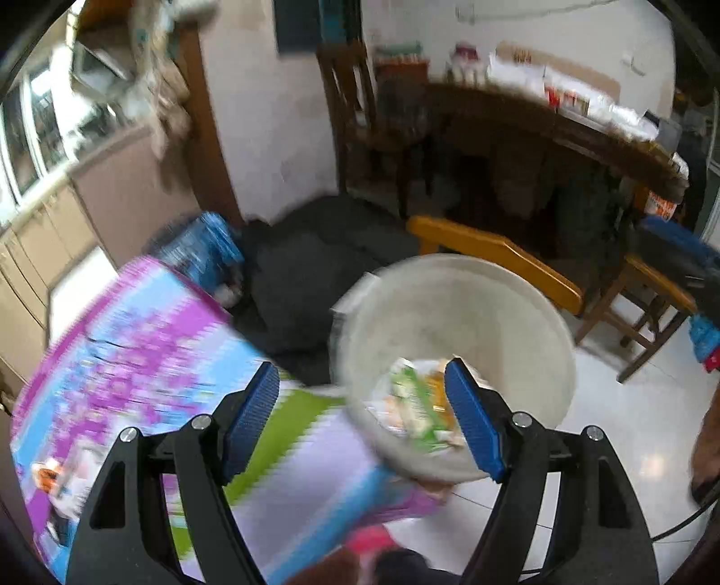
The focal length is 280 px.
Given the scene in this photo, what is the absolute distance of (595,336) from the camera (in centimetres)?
80.2

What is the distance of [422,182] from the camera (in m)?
1.590

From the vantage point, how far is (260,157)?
39.64 inches

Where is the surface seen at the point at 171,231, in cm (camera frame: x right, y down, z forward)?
(-80.7, -27.5, 93.6)

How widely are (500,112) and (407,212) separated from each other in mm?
930

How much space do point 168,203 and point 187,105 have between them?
1.573 ft

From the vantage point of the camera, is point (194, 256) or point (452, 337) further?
point (194, 256)

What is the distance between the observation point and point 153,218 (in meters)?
0.932

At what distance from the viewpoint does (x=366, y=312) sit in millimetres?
300

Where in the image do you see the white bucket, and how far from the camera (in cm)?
(517, 315), 30.2 cm

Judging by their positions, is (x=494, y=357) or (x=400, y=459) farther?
(x=494, y=357)

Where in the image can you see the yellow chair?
(494, 257)

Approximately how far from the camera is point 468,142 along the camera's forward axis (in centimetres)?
64.7

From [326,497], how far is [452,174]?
1610mm

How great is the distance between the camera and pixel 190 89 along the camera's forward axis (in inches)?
24.13

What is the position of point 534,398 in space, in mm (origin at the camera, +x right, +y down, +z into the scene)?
(195, 115, 253)

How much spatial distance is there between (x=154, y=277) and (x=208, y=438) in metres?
0.445

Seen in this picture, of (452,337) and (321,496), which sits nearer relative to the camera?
(321,496)

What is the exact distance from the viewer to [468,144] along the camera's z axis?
2.131 ft
